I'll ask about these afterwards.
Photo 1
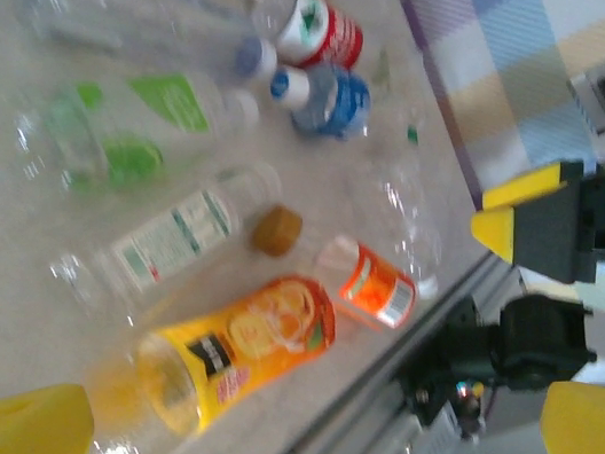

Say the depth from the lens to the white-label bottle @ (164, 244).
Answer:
Roughly 0.241 m from the viewpoint.
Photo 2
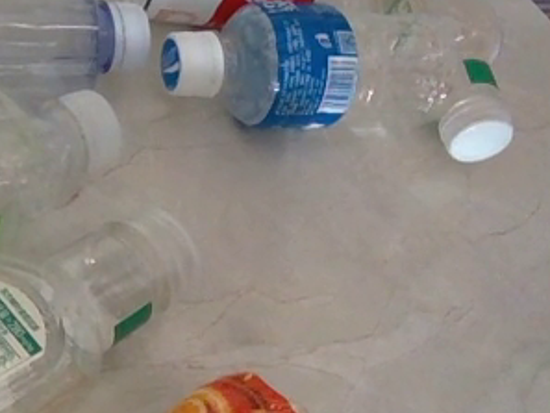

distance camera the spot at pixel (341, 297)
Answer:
Close to 0.350 m.
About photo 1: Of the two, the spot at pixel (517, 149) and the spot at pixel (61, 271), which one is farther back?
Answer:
The spot at pixel (517, 149) is deeper.
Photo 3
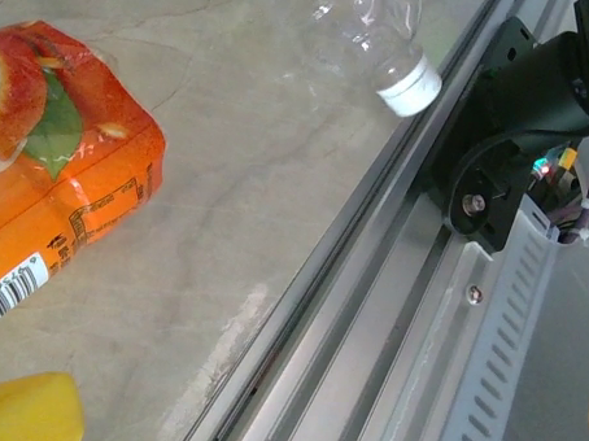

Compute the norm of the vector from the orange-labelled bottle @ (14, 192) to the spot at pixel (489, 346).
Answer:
Approximately 0.246 m.
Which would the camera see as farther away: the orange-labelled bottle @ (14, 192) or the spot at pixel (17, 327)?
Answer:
My answer is the spot at pixel (17, 327).
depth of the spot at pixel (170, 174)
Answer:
The spot at pixel (170, 174) sits about 0.208 m away.
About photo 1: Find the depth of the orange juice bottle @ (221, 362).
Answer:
It's roughly 0.247 m from the lens.
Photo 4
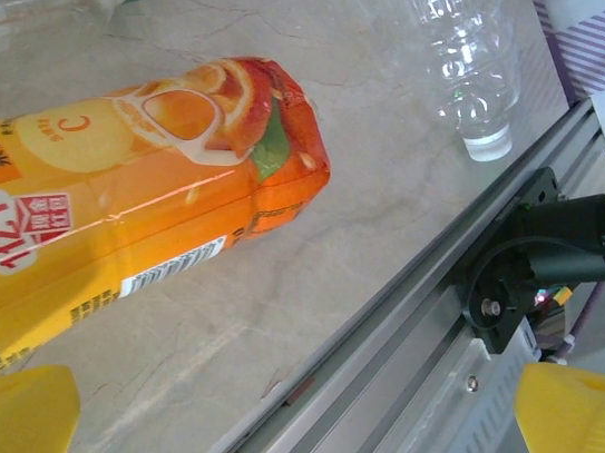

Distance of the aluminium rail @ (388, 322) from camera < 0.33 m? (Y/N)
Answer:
Y
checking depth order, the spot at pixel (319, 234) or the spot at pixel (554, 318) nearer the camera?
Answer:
Going with the spot at pixel (319, 234).
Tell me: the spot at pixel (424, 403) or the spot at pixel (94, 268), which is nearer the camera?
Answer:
Looks like the spot at pixel (94, 268).
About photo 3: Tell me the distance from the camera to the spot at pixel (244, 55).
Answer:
Its depth is about 0.243 m.
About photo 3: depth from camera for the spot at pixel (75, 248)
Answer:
Around 0.145 m.
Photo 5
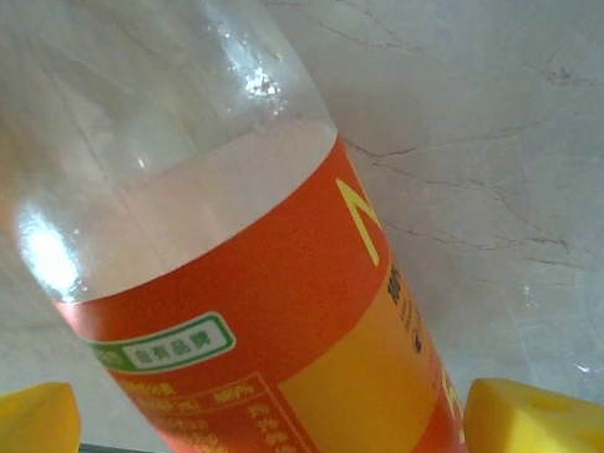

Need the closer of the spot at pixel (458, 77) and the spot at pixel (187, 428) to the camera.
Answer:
The spot at pixel (187, 428) is closer.
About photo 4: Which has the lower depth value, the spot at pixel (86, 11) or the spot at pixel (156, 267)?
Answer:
The spot at pixel (156, 267), I think.
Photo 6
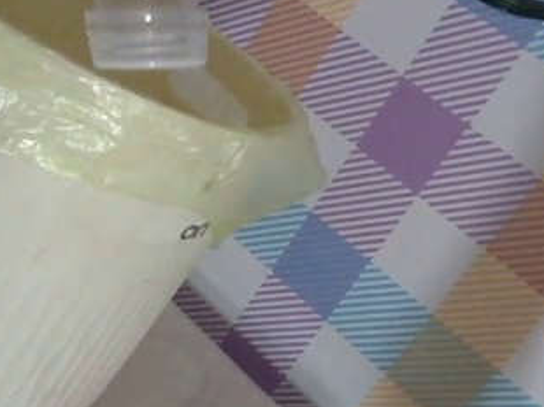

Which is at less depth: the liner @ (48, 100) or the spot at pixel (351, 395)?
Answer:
It looks like the liner @ (48, 100) is nearer.
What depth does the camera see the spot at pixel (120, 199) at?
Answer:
Looks like 0.344 m.
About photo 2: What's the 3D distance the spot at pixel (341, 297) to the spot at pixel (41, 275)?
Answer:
Around 0.158 m, point to point.
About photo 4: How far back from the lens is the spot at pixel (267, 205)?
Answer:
I'd say 0.139 m.
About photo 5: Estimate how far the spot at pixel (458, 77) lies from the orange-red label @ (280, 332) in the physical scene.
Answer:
roughly 0.075 m
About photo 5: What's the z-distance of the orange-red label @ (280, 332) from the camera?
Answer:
Somewhere near 0.066 m.
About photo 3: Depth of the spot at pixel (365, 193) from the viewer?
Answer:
Looks like 0.262 m.
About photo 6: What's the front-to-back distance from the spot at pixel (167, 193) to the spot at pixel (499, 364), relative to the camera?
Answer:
Roughly 0.314 m farther from the camera.
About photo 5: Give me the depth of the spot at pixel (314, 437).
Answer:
About 0.073 m.
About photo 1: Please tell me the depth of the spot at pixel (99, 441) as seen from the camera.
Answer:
0.249 m or so.
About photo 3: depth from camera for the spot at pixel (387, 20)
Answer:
0.308 m or so.
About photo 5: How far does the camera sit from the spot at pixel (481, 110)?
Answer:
The spot at pixel (481, 110) sits about 0.115 m away.
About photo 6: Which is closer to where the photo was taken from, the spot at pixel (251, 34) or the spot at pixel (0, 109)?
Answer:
I'd say the spot at pixel (0, 109).
